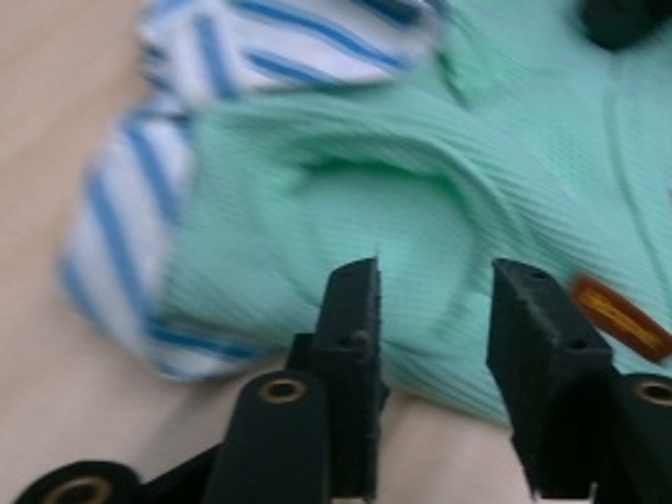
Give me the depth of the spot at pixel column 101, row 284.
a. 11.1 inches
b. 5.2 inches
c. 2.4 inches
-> b
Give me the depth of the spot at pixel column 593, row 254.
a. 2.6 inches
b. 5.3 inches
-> b
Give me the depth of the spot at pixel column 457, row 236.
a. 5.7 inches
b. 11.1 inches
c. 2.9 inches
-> a
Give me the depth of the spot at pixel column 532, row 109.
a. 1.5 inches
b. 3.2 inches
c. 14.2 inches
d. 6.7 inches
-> d
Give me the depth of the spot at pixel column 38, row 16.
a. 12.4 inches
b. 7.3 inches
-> b
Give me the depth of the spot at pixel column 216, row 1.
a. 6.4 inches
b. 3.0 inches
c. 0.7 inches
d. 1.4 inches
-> a
